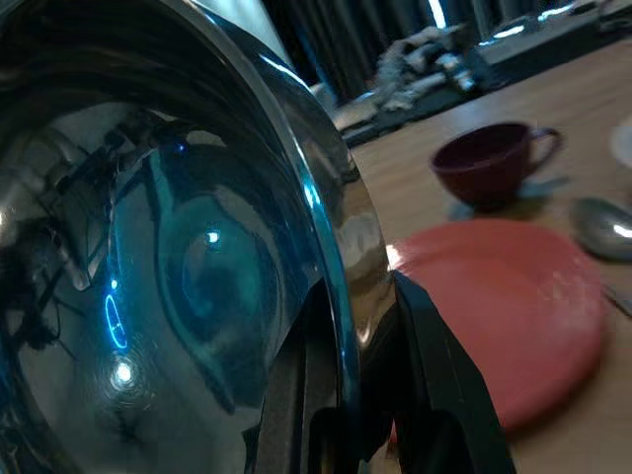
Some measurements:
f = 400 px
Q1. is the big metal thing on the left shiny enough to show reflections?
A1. yes, you can see reflections all over its surface.

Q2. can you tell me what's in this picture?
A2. a shiny curved metal object is held up close in dark gripper fingers, with a red plate, a dark red cup and a spoon on a wooden-looking table behind it.

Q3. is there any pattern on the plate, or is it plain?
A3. the plate looks plain, with no clear pattern on it.

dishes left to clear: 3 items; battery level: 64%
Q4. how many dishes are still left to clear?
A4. there are 3 items left to clear.

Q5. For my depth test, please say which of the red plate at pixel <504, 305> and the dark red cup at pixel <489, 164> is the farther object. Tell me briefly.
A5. The dark red cup sits farther back.

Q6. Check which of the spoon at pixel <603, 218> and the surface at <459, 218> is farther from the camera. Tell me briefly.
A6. It's the surface at <459, 218>.

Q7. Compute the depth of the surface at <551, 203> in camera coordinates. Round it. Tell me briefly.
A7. The camera is 14 inches from the surface at <551, 203>.

